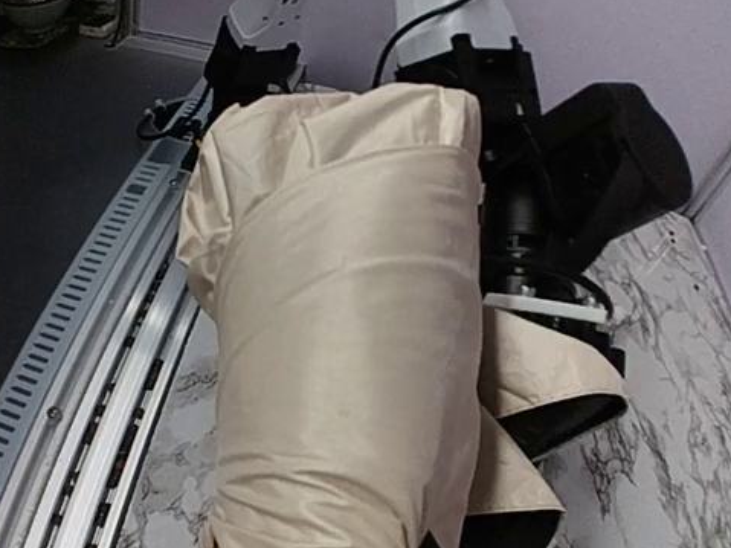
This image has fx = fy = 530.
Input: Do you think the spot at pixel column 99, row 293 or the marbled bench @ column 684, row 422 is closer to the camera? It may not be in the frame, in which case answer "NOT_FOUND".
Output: The spot at pixel column 99, row 293.
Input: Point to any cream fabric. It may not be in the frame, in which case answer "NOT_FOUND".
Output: column 348, row 376
